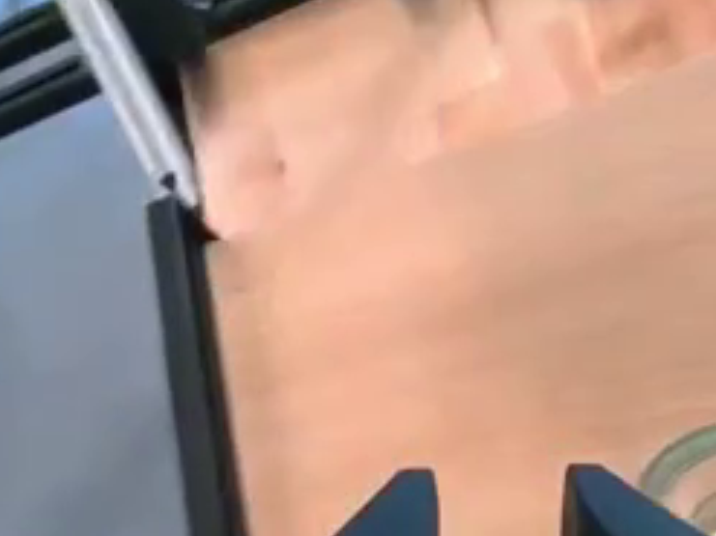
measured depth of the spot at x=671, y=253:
28.8cm
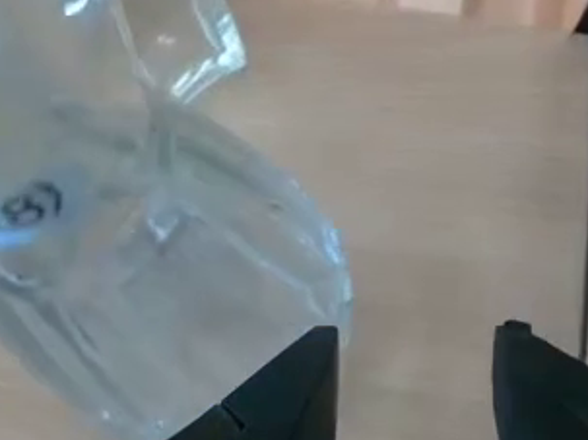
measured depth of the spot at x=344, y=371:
16.2cm
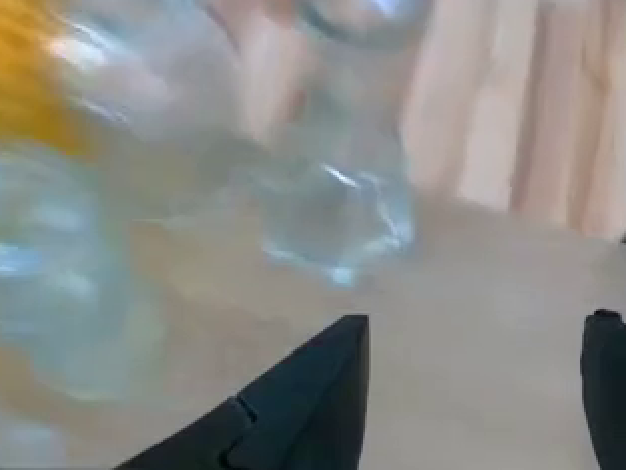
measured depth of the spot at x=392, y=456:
23.8cm
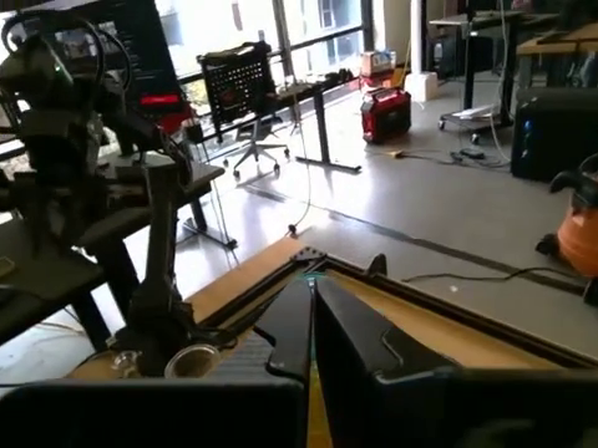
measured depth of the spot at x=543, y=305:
187.0cm
